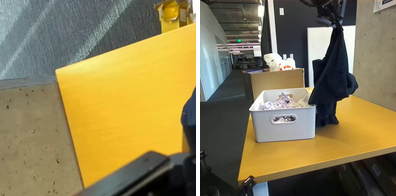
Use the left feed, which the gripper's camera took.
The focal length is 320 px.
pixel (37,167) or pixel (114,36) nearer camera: Pixel (37,167)
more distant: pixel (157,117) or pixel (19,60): Pixel (19,60)
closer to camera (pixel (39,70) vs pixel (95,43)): Pixel (95,43)
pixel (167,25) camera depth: 1.06m
